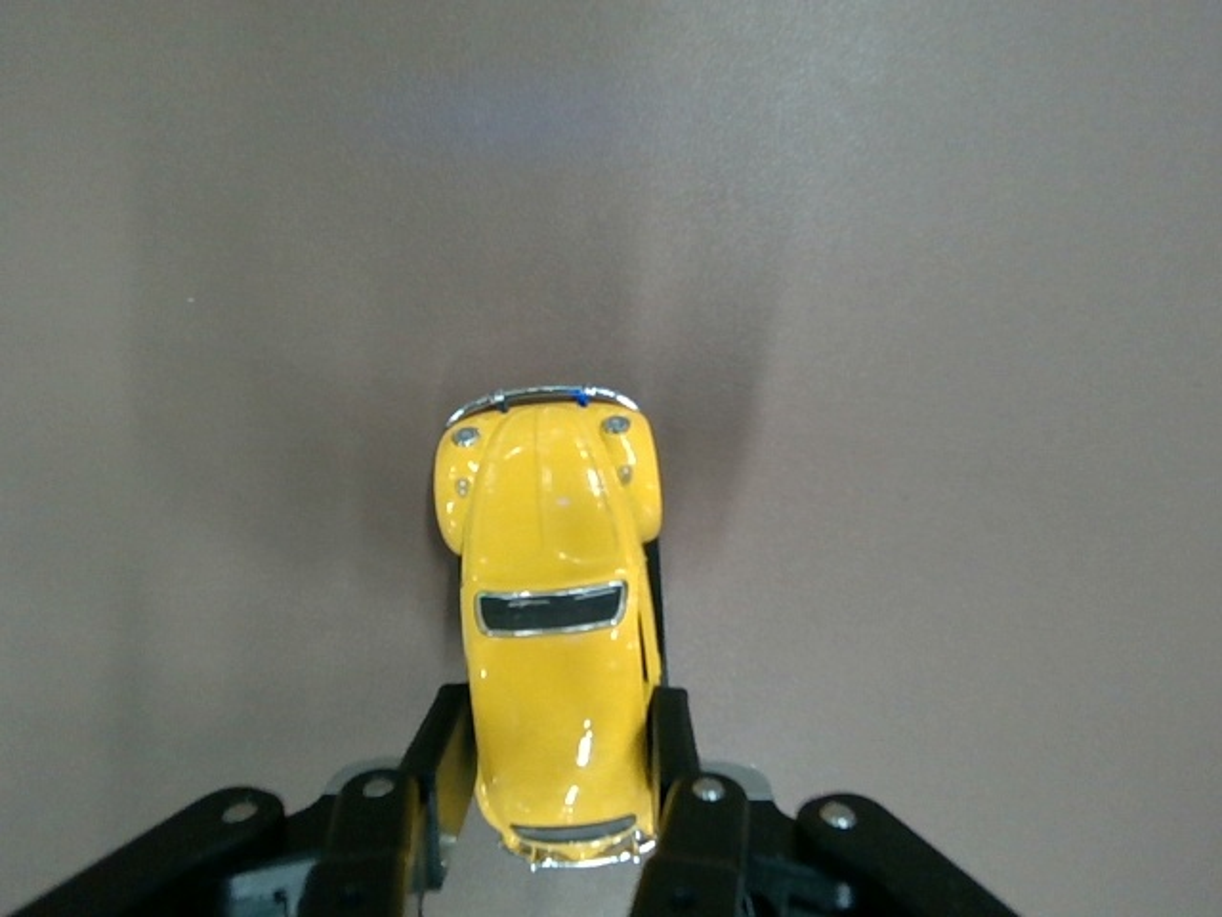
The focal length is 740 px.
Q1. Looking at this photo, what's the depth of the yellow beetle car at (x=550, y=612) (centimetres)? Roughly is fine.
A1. About 14 cm.

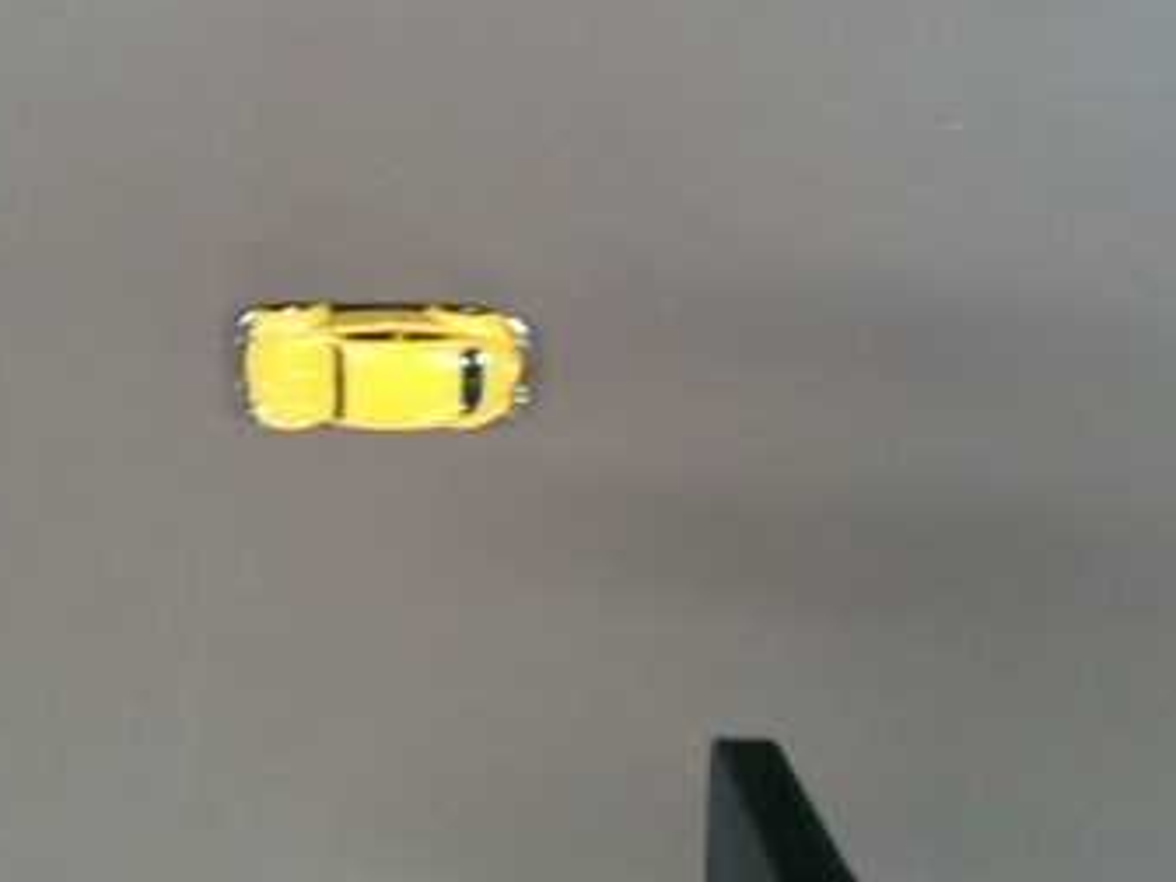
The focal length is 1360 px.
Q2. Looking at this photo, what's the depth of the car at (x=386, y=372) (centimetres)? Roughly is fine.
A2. About 50 cm.

